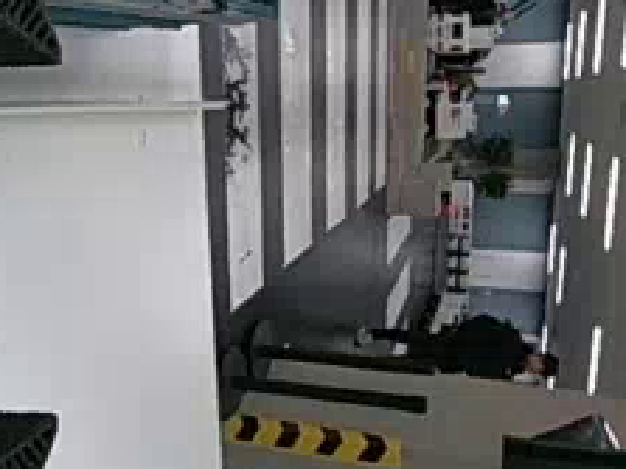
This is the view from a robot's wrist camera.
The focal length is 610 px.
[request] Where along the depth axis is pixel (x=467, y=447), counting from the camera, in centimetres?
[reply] 257
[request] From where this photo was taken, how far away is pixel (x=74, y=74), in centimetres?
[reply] 52
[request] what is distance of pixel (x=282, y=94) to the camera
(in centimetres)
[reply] 326
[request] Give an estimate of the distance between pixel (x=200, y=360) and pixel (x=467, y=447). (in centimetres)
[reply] 209
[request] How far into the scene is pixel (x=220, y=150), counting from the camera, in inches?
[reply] 101
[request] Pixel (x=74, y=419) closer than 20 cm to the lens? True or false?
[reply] false
